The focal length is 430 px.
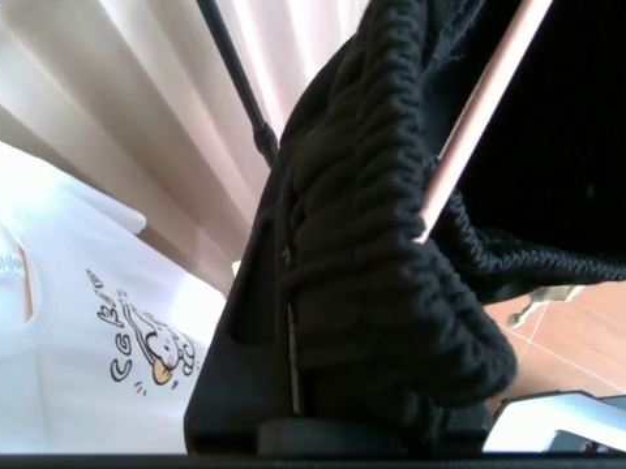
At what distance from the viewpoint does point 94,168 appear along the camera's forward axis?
69.9 centimetres

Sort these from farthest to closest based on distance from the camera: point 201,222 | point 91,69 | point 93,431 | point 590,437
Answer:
point 201,222 > point 590,437 > point 91,69 > point 93,431

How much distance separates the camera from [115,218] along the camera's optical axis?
2.212ft

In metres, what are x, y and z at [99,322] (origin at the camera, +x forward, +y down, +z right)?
(0.513, 0.111, -0.270)

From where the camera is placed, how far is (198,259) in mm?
1092

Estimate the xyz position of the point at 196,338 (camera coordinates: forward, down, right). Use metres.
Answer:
(0.782, 0.195, -0.222)

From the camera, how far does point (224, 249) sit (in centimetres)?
121.8

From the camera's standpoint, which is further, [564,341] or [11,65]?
[564,341]

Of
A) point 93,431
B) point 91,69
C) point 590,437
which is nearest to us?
point 93,431

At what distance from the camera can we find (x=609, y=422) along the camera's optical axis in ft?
2.801

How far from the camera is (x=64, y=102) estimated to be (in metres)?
0.616

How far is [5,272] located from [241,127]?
0.675m

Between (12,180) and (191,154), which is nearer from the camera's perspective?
(12,180)

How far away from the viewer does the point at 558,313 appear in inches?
48.37

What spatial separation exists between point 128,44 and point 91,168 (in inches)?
8.36

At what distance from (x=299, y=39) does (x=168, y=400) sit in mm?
842

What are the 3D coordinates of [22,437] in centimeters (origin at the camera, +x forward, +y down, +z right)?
(36.1, 18.6, -26.5)

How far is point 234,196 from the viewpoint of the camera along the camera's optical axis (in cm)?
110.7

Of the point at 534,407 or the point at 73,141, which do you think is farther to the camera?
the point at 534,407

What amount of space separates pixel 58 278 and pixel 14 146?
21.8 cm

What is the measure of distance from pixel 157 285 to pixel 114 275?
5.18 inches

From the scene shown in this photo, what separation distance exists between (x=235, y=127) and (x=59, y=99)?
42.4 cm

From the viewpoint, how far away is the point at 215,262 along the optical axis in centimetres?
117.6
